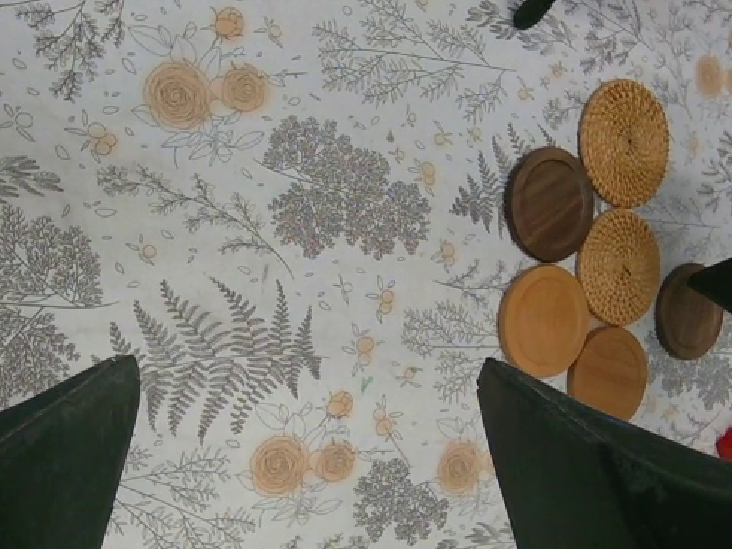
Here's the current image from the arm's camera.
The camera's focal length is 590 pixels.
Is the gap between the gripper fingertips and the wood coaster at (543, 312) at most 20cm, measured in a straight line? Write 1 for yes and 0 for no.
0
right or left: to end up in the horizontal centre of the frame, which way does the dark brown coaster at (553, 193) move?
left
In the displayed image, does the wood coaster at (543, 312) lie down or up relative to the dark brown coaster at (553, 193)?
down
